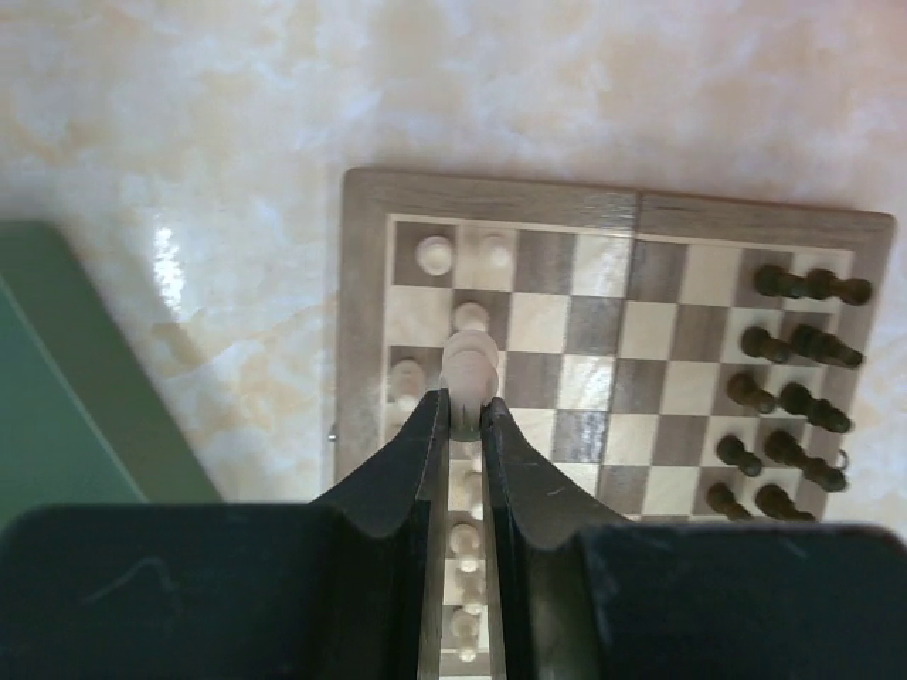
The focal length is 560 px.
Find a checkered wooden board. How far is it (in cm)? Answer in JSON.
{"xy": [615, 332], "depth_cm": 28.6}
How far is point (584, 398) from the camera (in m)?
0.294
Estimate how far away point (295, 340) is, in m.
0.298
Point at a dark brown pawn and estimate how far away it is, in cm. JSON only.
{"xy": [744, 390], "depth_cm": 29.4}
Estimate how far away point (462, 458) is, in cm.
29.8
